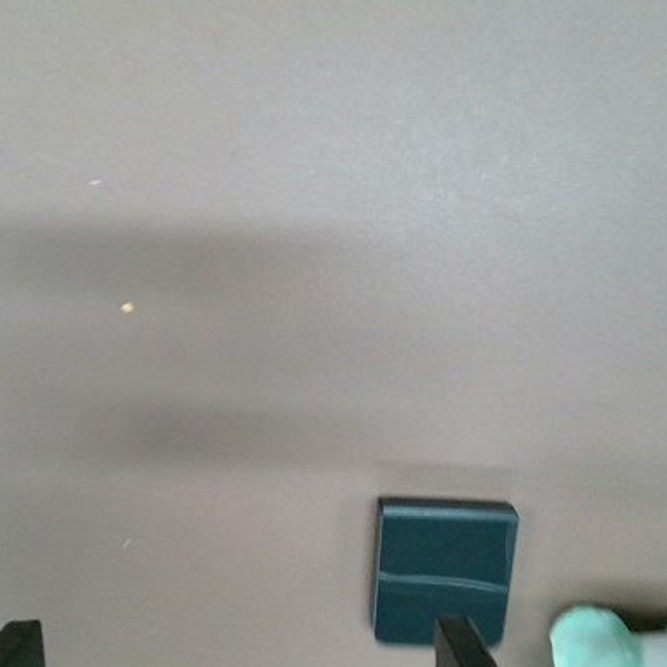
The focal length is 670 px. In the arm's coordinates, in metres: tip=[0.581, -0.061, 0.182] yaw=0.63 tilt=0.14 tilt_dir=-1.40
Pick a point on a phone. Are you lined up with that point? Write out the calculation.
Phone: pixel (446, 569)
Going straight down, the gripper lands at: (282, 418)
Offset right in the picture ≈ 0.086 m
Offset up in the picture ≈ -0.080 m
Picture right, in the arm's axes = (cos(yaw), sin(yaw)) = (cos(0.63), sin(0.63)) = (0.808, 0.589)
Picture up, in the arm's axes = (-sin(yaw), cos(yaw)) = (-0.589, 0.808)
Move = offset right · picture right + offset up · picture up = 0.086 · (0.808, 0.589) + (-0.080) · (-0.589, 0.808) = (0.117, -0.014) m
Goal = tip + move = (0.581, -0.061) + (0.117, -0.014) = (0.698, -0.075) m
Length of the move = √(0.117² + (-0.014)²) = 0.118 m
Lined up (within 0.02 m)? 0.118 ≥ 0.02, so no
